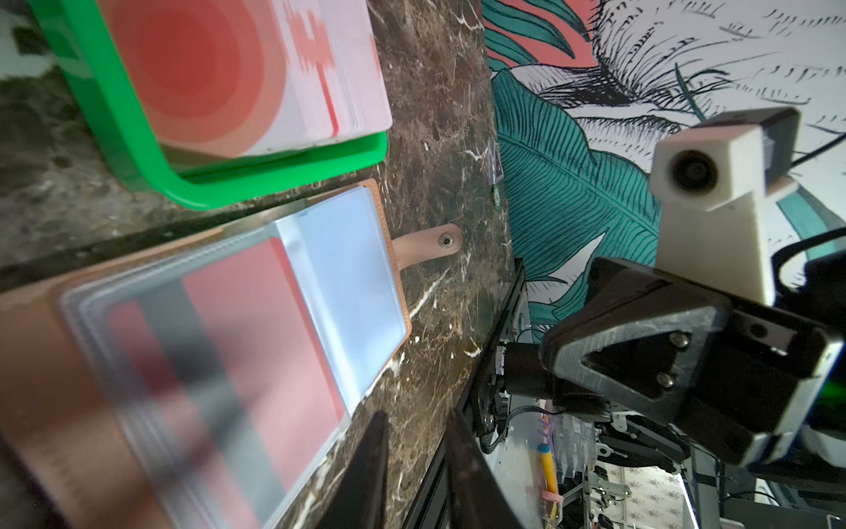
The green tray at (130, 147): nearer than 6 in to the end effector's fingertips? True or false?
True.
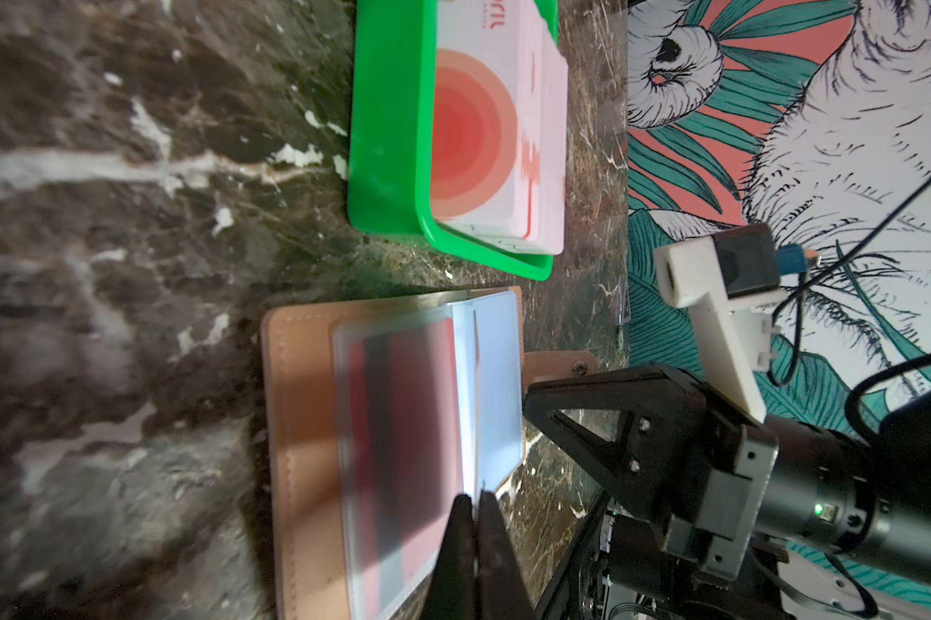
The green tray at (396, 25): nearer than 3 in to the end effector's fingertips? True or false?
False.
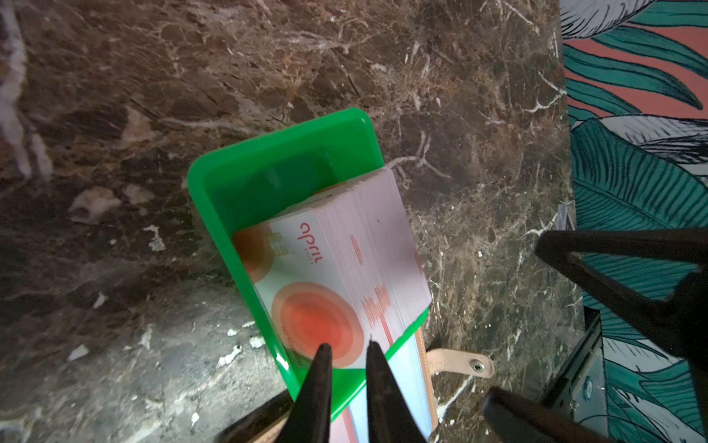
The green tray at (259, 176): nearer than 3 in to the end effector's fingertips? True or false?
False.
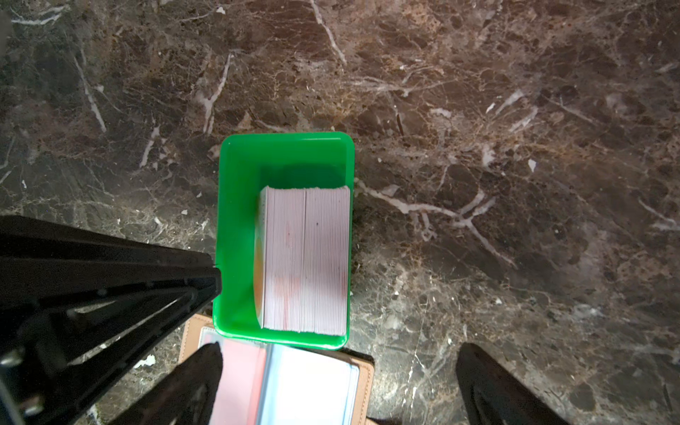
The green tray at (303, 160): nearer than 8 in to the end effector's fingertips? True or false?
True.
